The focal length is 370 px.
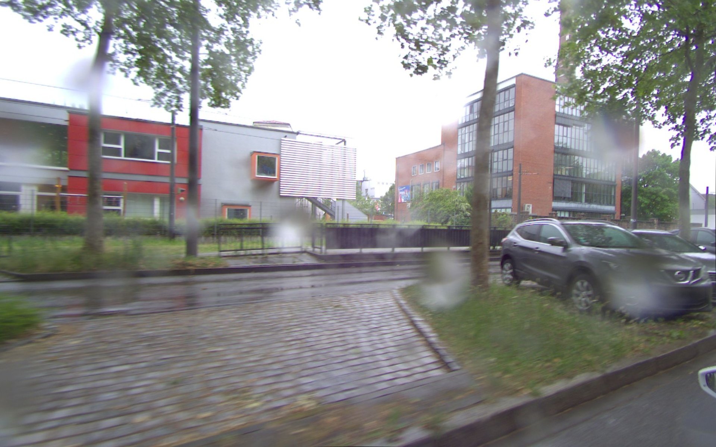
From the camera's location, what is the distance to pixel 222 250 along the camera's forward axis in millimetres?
11375

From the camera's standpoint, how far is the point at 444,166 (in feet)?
170

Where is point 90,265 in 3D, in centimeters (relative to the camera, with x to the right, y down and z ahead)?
(-638, 90, 866)

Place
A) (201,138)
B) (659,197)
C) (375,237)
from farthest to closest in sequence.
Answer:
(659,197), (201,138), (375,237)

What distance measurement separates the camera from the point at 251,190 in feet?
84.6

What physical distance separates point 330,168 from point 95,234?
65.0 ft

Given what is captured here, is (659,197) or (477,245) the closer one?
(477,245)

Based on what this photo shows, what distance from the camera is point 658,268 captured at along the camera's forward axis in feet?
18.1

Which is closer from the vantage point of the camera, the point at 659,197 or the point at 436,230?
the point at 436,230

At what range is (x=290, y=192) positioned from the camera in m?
27.0

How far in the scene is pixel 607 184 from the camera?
4837cm

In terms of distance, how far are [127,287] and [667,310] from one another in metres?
11.2

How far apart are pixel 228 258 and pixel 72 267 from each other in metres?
3.47

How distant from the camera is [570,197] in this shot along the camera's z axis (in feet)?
147

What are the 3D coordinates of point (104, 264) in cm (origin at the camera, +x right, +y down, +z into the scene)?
(-619, 88, 886)

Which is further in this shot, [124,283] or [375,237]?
[375,237]

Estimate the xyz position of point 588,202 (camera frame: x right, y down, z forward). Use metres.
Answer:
(28.75, -2.83, 46.41)

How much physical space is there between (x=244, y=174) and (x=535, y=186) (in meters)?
32.7

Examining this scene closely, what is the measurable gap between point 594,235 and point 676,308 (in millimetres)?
1452

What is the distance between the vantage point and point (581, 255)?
19.9 ft

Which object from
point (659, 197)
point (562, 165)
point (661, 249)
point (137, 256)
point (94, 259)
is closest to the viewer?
point (661, 249)

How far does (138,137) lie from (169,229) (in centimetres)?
1101

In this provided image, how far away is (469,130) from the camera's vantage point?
6238 mm
